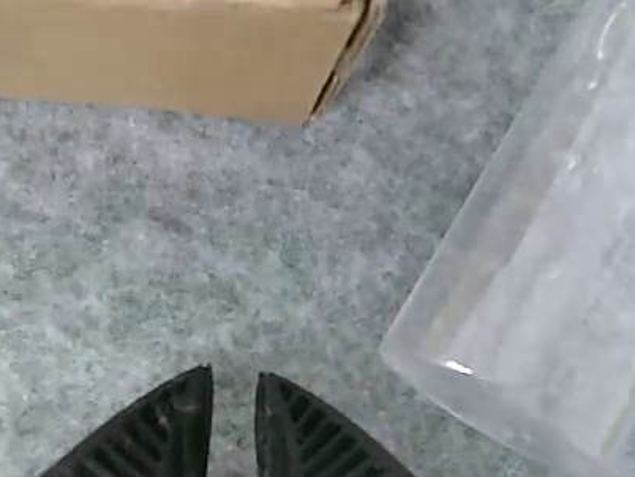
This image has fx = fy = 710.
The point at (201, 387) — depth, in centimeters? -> 12.1 centimeters
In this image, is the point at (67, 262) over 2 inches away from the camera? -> Yes
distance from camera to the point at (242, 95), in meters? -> 0.150 meters
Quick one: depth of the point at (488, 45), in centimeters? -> 17.8 centimeters
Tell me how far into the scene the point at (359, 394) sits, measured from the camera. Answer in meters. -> 0.147 meters
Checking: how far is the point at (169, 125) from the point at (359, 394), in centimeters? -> 7.0 centimeters
